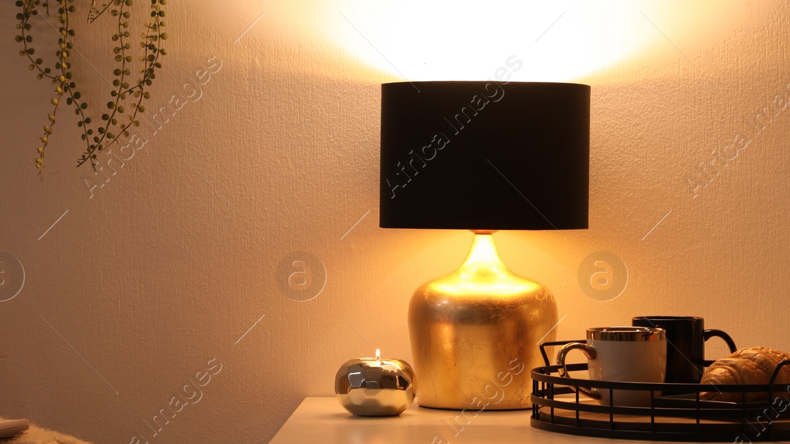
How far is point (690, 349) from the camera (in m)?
1.545
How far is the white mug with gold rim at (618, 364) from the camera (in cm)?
146.4
